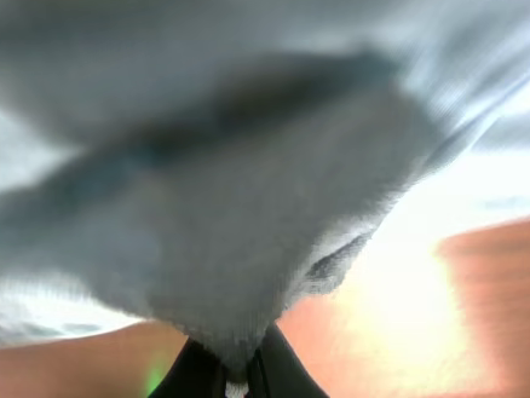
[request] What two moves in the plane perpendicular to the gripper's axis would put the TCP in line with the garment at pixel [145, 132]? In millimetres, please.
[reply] left 27, up 33
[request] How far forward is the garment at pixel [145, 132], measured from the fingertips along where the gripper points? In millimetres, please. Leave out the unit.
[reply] 43
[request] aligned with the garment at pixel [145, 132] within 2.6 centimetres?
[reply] No
